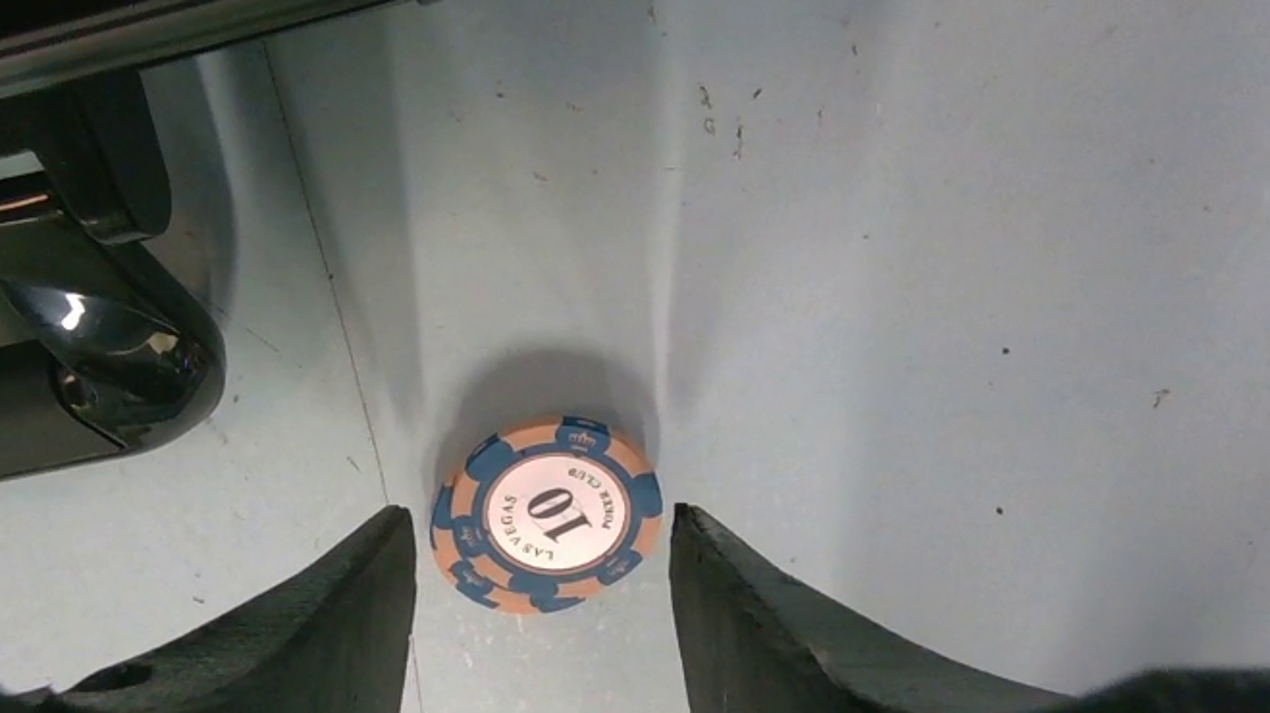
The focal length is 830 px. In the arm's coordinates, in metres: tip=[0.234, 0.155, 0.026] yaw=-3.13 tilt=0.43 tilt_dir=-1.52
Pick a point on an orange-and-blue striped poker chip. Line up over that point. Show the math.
Orange-and-blue striped poker chip: at (546, 513)
Going straight down, the gripper lands at: (542, 499)
Offset right in the image ~ 0.000 m
Offset up in the image ~ -0.003 m
Image right, in the arm's axes = (cos(yaw), sin(yaw)) = (cos(-3.13), sin(-3.13)) = (-1.000, -0.012)
Image up, in the arm's axes = (-sin(yaw), cos(yaw)) = (0.012, -1.000)
Move = offset right * image right + offset up * image up = 0.000 * (-1.000, -0.012) + (-0.003) * (0.012, -1.000) = (0.000, 0.003) m
Target = tip + move = (0.234, 0.155) + (0.000, 0.003) = (0.234, 0.158) m
Distance to move = sqrt(0.000**2 + 0.003**2) = 0.003 m
Lined up to begin with (within 0.02 m)? 0.003 < 0.02, so yes
